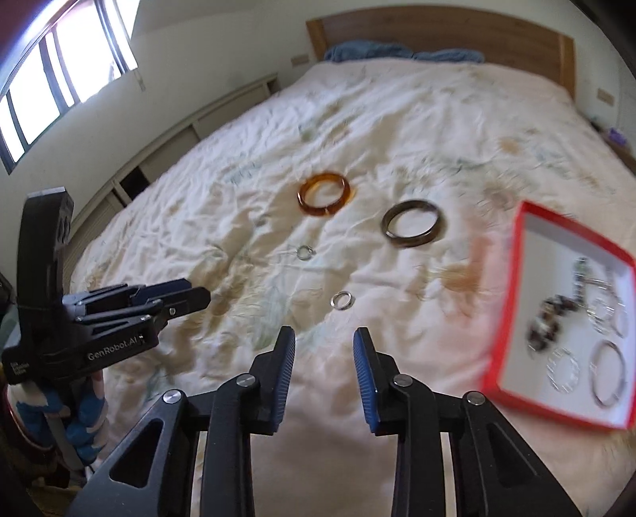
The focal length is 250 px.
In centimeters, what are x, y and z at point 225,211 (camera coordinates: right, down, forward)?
(-15.7, -9.5, 36.4)

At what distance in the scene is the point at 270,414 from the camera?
2.54 inches

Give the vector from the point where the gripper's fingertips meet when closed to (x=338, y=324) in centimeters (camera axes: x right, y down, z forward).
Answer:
(1.3, 1.3, 9.3)

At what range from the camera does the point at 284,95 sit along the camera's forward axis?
101.0 centimetres

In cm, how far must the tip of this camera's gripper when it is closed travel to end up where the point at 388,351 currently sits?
9.0

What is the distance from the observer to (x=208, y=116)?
4.206 ft

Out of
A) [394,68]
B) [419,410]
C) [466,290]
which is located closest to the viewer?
[419,410]

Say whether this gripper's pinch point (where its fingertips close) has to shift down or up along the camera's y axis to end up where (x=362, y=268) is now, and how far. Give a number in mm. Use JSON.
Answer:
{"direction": "up", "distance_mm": 39}

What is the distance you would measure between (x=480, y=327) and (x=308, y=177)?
0.302 metres

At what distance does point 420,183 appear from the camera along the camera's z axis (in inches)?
12.14

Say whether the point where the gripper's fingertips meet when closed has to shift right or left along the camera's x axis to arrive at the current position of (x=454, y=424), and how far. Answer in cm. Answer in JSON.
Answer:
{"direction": "right", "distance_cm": 4.0}

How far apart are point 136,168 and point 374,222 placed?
1.454m

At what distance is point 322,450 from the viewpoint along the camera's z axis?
14.9 centimetres

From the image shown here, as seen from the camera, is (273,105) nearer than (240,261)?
No

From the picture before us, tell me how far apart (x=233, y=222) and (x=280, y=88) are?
6.876ft

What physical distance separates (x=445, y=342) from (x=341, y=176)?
25.7cm

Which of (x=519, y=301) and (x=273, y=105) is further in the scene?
(x=273, y=105)

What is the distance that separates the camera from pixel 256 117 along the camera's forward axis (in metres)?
0.817

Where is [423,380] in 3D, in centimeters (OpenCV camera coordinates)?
(8.1, 8.8, 17.2)

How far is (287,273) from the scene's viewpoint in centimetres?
27.6

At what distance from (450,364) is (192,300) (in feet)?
0.694

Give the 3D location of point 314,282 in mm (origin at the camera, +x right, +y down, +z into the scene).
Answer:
(-10, 12, 256)

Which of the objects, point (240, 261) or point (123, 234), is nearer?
point (240, 261)

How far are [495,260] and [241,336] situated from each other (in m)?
0.278

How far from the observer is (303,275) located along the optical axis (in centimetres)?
26.8

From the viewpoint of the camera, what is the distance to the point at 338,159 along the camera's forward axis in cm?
36.0

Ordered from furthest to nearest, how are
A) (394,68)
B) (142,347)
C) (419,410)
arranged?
(394,68), (142,347), (419,410)
